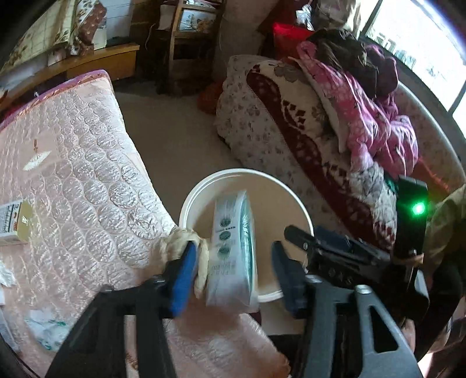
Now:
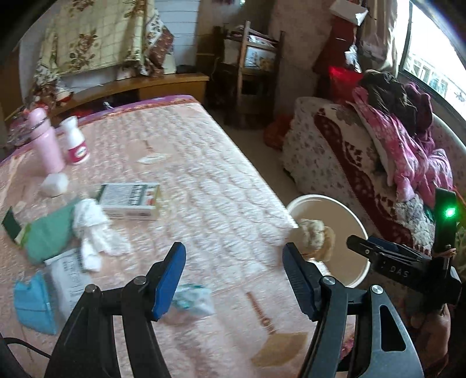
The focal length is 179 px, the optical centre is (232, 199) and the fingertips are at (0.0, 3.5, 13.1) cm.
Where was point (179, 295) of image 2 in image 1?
[42, 334]
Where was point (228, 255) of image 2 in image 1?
[84, 284]
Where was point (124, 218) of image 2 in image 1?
[8, 244]
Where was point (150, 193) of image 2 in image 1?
[15, 215]
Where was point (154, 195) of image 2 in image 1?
[17, 217]
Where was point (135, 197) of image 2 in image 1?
[7, 221]
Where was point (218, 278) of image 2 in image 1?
[77, 313]
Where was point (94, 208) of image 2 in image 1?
out of view
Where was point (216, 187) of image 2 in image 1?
[79, 188]
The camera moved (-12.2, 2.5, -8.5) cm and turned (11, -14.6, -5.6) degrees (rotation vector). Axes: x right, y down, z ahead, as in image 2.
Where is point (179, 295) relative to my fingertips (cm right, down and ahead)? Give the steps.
Same point in image 1: (42, 334)
Lens distortion: too large to triangulate
Depth ~ 15.4 cm
Right of the camera ~ -5.3 cm
Down from the camera ~ 9.5 cm
Offset = (right, down, depth) - fingertips = (-5.3, 9.5, 15.4) - (0.0, 3.5, 13.1) = (-5.3, 6.0, 2.3) cm
Is that point where the fingertips would close? no
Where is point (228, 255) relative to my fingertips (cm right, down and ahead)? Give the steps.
Same point in image 1: (84, 284)
Lens distortion: too large to triangulate
Depth ~ 22.2 cm
Right of the camera ~ -0.5 cm
Down from the camera ~ 7.2 cm
Offset = (right, down, depth) - fingertips = (-0.5, 7.2, 22.2) - (0.0, 3.5, 13.1) = (-0.5, 3.7, 9.1) cm
Is that point where the fingertips would close? no
